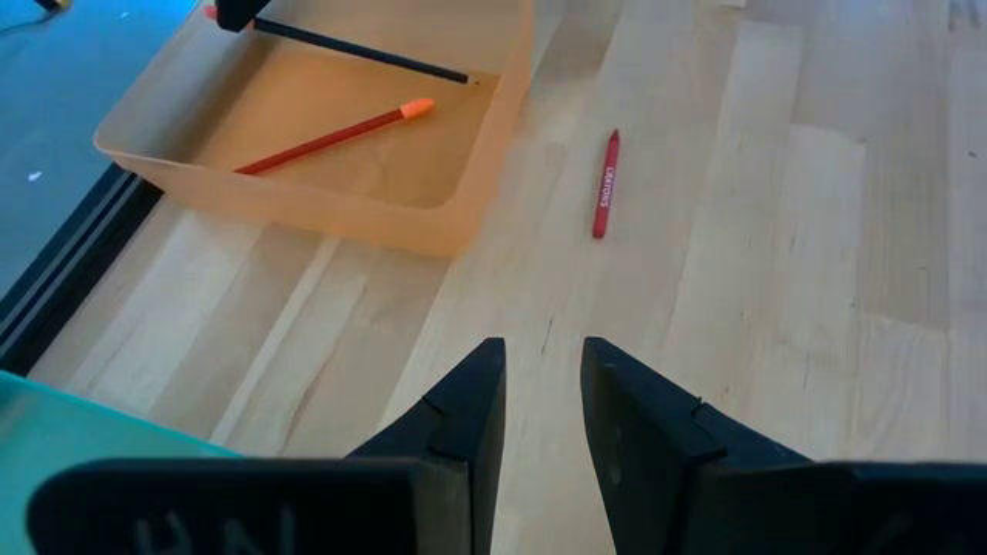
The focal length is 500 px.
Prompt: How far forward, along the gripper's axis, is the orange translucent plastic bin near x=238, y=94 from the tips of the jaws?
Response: around 35.0 cm

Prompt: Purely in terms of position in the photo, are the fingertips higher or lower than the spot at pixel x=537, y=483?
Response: higher

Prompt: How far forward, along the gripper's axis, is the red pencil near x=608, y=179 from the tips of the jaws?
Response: around 24.4 cm

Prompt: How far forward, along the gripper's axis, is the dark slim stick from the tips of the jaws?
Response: around 36.3 cm

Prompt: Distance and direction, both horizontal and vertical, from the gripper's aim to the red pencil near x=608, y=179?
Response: right by 6.3 cm; up by 0.6 cm

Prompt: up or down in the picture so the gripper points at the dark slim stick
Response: up

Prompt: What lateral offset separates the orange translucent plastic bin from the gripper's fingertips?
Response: left by 23.1 cm

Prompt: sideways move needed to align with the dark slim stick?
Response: left by 20.4 cm

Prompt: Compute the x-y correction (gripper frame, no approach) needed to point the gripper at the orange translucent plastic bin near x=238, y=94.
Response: left by 23.1 cm; up by 6.2 cm

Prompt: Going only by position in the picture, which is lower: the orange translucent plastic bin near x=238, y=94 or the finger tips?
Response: the finger tips

